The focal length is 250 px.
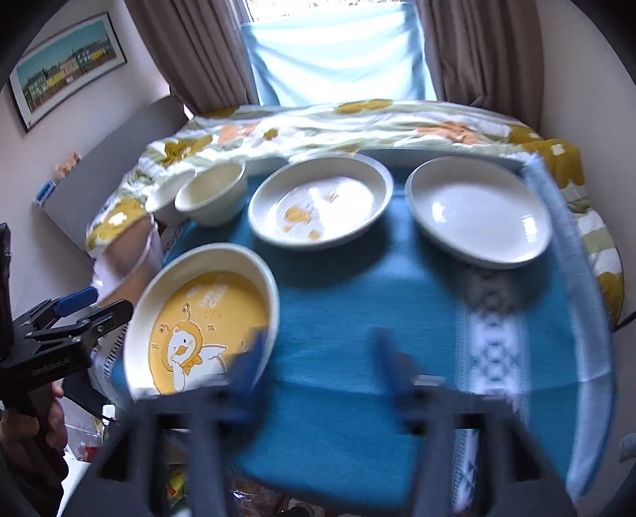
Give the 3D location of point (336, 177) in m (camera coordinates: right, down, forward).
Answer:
(0.026, -0.132, 0.325)

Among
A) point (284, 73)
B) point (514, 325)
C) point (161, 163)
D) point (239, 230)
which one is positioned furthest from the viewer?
point (284, 73)

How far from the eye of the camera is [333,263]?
251 mm

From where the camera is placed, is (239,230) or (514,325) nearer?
(514,325)

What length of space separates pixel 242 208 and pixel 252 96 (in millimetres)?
1351

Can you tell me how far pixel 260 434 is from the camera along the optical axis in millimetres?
164

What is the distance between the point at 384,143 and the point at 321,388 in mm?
691

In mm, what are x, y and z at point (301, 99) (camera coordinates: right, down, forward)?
(-105, -1054, 1224)

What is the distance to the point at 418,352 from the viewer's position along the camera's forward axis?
7.07 inches

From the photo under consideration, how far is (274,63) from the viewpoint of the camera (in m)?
1.067

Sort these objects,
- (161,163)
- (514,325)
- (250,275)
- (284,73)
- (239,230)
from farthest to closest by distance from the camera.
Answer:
1. (284,73)
2. (161,163)
3. (239,230)
4. (250,275)
5. (514,325)

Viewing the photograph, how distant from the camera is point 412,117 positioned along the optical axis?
744 millimetres

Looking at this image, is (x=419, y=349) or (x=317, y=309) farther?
(x=317, y=309)

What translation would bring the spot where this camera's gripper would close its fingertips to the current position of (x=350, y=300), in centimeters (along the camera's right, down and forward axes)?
(2.9, -1.0, 9.3)

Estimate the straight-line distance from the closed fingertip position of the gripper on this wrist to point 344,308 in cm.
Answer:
9.3

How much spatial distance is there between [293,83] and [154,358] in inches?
61.46

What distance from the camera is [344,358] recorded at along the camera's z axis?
7.57 inches

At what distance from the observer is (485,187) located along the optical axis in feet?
0.848

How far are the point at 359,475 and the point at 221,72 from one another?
5.810ft

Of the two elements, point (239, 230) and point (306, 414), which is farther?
point (239, 230)

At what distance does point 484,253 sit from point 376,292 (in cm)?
12.9

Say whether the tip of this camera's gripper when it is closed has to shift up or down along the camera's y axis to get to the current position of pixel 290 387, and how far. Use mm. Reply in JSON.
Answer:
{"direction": "down", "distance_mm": 59}

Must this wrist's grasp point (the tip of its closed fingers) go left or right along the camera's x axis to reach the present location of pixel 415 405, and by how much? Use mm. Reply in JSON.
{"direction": "right", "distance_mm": 32}

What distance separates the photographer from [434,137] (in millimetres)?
565

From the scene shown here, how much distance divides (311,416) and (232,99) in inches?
65.85

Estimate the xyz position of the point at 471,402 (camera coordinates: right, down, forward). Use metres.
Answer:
(0.054, 0.046, 0.064)

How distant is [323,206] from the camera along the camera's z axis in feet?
0.973
